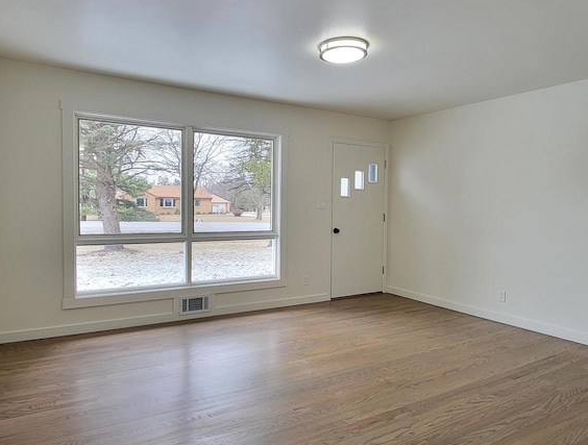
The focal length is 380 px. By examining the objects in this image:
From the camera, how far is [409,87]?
4016 millimetres

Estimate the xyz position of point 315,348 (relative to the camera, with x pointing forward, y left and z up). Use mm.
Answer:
(3445, -188, -1127)

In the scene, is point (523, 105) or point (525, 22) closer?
point (525, 22)

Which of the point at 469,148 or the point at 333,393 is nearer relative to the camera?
the point at 333,393

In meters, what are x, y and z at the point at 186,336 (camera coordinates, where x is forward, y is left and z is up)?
(3.69, 1.05, -1.10)

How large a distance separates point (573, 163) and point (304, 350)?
3.13 meters

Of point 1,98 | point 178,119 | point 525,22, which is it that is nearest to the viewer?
point 525,22

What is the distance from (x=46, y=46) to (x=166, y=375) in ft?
9.05

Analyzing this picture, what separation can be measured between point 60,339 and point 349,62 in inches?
141

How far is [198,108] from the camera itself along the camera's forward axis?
4197 mm

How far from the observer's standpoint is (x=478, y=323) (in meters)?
4.34

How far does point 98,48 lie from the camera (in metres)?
3.03

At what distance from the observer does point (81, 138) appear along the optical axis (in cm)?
368

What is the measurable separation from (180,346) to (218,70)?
2.54 m

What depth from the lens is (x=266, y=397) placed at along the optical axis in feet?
8.35

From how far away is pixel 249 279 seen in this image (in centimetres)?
465

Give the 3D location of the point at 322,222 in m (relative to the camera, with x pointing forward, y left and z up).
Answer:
(5.16, -0.38, 0.00)

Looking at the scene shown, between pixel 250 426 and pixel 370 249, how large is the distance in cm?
379

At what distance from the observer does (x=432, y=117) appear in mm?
5125

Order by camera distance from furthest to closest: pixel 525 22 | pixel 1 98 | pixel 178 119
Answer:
pixel 178 119 → pixel 1 98 → pixel 525 22

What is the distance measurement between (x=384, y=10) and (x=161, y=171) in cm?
269

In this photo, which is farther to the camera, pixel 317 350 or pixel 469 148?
pixel 469 148

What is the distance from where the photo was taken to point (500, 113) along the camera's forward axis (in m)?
4.36
